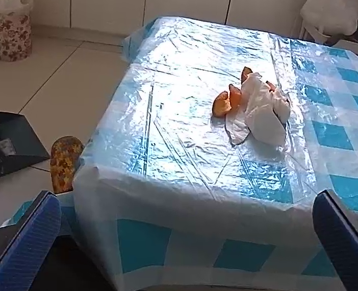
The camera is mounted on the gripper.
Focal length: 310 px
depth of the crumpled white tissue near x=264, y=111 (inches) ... 14
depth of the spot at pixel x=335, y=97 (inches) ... 19
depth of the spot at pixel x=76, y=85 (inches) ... 47
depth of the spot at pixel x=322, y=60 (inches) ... 24
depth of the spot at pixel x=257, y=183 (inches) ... 12
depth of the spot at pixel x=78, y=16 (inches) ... 54
